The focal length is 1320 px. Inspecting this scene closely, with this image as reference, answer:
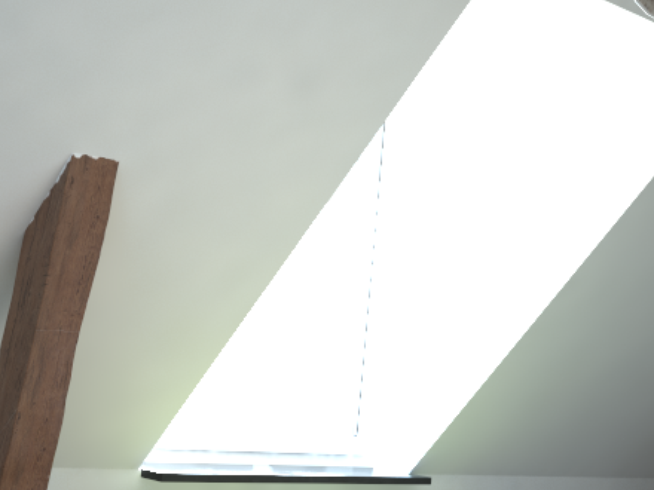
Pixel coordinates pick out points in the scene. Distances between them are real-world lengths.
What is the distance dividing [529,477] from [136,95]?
3474 mm

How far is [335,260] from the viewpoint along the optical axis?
13546 mm

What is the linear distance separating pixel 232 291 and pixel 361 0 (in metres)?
1.09

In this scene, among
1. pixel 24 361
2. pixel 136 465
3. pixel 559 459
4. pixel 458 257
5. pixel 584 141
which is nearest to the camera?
pixel 24 361

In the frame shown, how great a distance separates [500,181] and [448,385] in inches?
34.1

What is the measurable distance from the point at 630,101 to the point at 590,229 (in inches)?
20.2

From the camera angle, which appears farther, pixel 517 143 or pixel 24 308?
pixel 517 143

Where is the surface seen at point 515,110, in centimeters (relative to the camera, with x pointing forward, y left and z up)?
(546, -77, 56)

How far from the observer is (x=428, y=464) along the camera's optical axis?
18.5 ft

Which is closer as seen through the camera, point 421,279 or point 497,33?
point 497,33

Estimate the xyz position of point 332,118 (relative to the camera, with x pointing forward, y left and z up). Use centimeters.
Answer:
(386, -1, 37)

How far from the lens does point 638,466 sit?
267 inches

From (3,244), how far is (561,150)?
2.53 metres

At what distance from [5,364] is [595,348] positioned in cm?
294

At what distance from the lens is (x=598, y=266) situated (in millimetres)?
5226

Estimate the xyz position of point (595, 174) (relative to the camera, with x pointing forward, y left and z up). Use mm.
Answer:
(5152, -1034, 276)

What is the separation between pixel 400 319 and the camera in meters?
5.75

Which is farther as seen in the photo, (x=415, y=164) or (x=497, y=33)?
(x=415, y=164)

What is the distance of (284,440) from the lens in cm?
536

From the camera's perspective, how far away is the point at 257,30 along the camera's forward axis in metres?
3.48

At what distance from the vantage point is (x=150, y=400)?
4366 mm

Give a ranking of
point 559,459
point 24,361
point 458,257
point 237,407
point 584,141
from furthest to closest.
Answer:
point 237,407 > point 559,459 > point 458,257 > point 584,141 > point 24,361

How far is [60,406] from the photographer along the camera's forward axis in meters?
3.55
